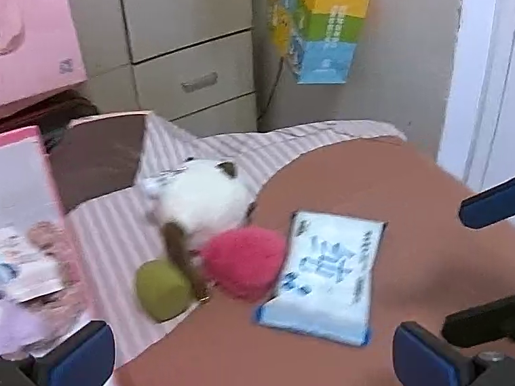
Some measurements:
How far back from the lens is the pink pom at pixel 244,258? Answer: 0.379 meters
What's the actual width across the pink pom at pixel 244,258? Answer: 0.059 meters
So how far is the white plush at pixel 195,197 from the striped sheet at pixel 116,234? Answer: 0.101 meters
